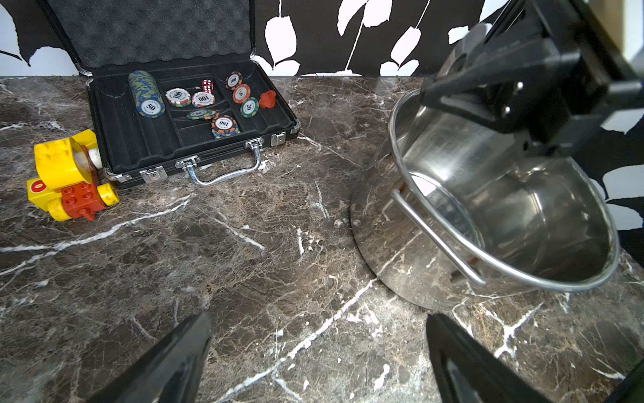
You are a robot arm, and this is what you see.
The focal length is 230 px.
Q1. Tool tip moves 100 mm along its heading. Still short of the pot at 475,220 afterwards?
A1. yep

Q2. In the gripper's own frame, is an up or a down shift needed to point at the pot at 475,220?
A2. down

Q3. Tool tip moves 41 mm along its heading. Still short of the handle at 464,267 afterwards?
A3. yep

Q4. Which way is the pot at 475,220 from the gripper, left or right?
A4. right

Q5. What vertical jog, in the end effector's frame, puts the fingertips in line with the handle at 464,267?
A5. 0.046 m down

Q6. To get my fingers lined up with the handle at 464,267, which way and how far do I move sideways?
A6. 0.122 m right

